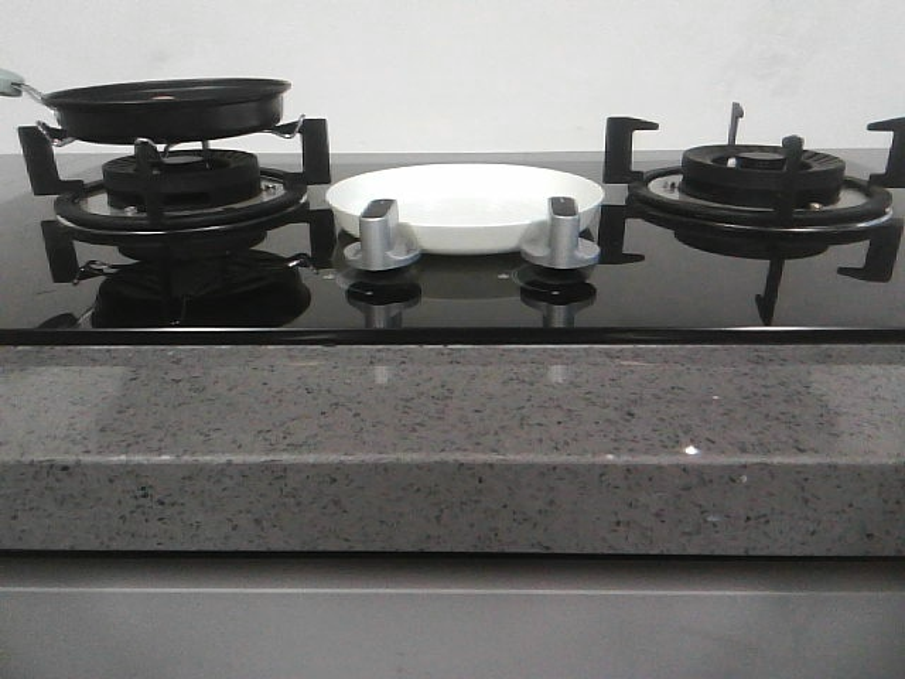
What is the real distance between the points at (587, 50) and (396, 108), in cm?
21.5
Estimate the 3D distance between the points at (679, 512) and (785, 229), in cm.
27.7
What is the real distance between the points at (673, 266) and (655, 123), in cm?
16.8
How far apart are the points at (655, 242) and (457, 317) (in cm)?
25.3
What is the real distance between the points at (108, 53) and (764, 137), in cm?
72.9
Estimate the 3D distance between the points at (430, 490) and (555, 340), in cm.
10.5
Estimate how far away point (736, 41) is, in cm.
74.3
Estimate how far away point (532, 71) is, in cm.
75.4
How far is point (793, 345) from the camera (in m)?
0.31
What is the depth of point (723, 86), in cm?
75.8
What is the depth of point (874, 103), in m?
0.76
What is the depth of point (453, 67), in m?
0.76
